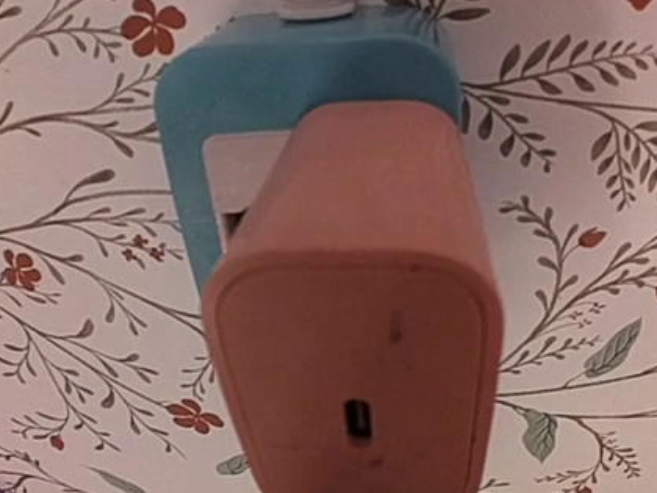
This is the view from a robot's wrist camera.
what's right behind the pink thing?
a blue socket block with a white panel
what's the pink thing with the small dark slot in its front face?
It looks like a USB-C charger.
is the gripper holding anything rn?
can't see the gripper or anything held
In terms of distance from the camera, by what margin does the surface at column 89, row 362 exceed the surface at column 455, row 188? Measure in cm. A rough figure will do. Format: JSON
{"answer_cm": 11}
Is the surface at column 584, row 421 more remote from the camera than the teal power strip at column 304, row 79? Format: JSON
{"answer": true}
